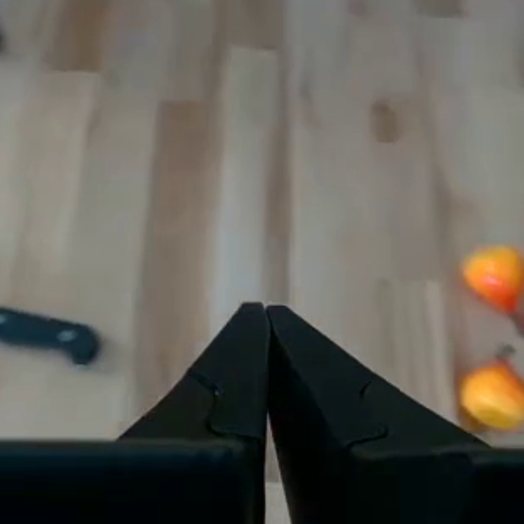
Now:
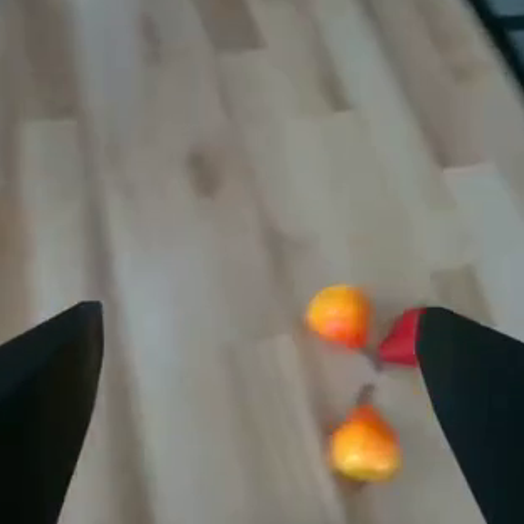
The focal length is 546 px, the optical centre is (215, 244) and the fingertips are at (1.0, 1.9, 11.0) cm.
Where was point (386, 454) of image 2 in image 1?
[518, 403]
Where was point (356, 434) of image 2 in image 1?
[490, 378]
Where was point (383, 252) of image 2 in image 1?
out of view
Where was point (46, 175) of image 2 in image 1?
[243, 96]
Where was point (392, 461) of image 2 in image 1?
[522, 411]
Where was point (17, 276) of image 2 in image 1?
[206, 174]
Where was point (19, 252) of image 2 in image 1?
[210, 155]
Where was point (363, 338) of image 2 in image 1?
[514, 302]
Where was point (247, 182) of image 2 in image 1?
[426, 138]
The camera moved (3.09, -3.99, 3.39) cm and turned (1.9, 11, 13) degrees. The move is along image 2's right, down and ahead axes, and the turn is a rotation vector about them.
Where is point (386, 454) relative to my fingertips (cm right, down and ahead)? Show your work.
In image 1: (518, 403)
Lens distortion: small
Without the rotation = (518, 403) rotated by (-1.9, -11, -13) degrees = (422, 353)
Parallax in y = 353 - 454 = -101 px
Pixels from centre = 353 - 244 = 109 px
Depth = (focal length * move down - pixels from centre * move ahead) / parallax = (546 * (-3.99) - 109 * 3.39) / (-101) = (-2178.54 - 369.51) / (-101) = -2548.05 / (-101) = 25.2 cm
Right of the camera = (x - centre x) * depth / focal length = (386 - 215) * 25.2 / 546 = 7.9 cm
Down from the camera = (y - centre y) * depth / focal length = (454 - 244) * 25.2 / 546 = 9.7 cm
Offset = (right, down, depth) - fingertips = (7.9, 9.7, 25.2) - (1.0, 1.9, 11.0) = (6.9, 7.8, 14.2) cm
If I closed now, would that point be between the fingertips? no
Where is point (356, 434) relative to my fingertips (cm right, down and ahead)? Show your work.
In image 1: (490, 378)
Lens distortion: small
Without the rotation = (490, 378) rotated by (-1.9, -11, -13) degrees = (394, 337)
Parallax in y = 337 - 434 = -97 px
Pixels from centre = 337 - 244 = 93 px
Depth = (focal length * move down - pixels from centre * move ahead) / parallax = (546 * (-3.99) - 93 * 3.39) / (-97) = (-2178.54 - 315.27) / (-97) = -2493.81 / (-97) = 25.7 cm
Right of the camera = (x - centre x) * depth / focal length = (356 - 215) * 25.7 / 546 = 6.6 cm
Down from the camera = (y - centre y) * depth / focal length = (434 - 244) * 25.7 / 546 = 8.9 cm
Offset = (right, down, depth) - fingertips = (6.6, 8.9, 25.7) - (1.0, 1.9, 11.0) = (5.6, 7.0, 14.7) cm
If I closed now, would that point be between the fingertips? no
